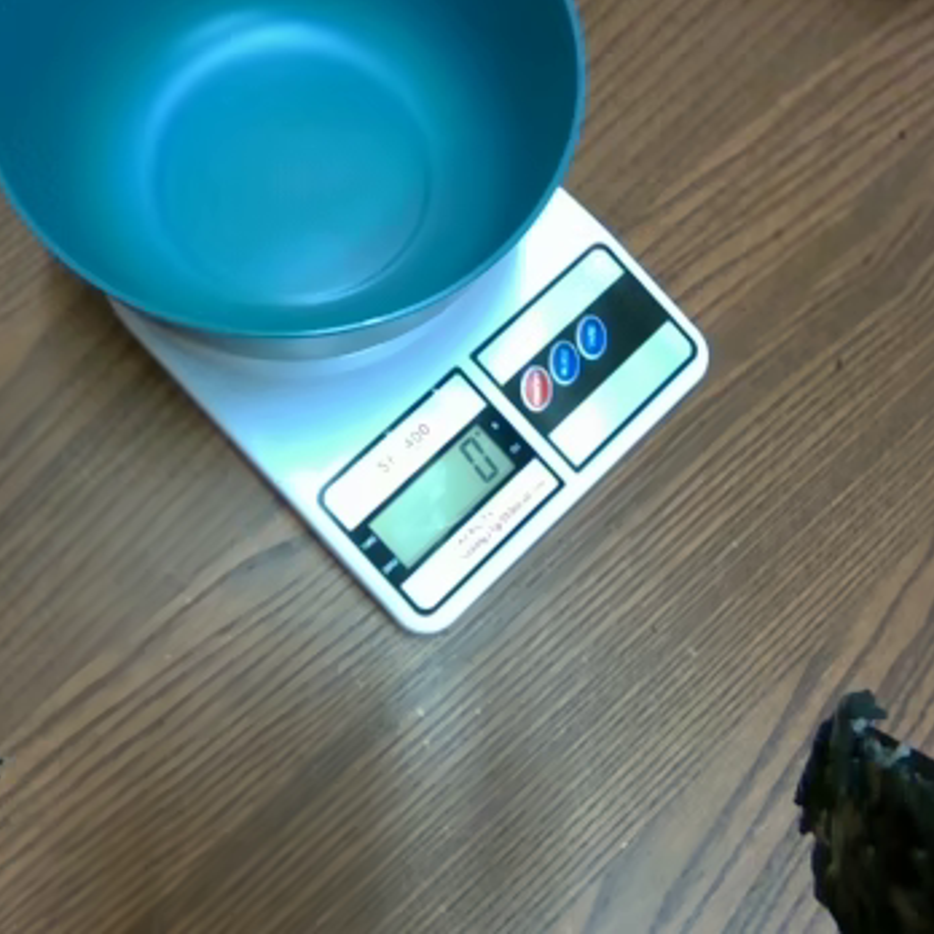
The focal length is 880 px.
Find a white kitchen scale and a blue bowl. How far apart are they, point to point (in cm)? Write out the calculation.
White kitchen scale: at (436, 438), depth ≈ 29.8 cm
Blue bowl: at (280, 132), depth ≈ 29.9 cm
Offset in the image plane ≈ 11.8 cm
Depth offset = 29.9 - 29.8 = 0.1 cm
Distance = √(offset in the image plane² + depth offset²) = √(11.8² + 0.1²) = 11.8 cm
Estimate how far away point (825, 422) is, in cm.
33.1
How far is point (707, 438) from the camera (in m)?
0.33
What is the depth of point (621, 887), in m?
0.29
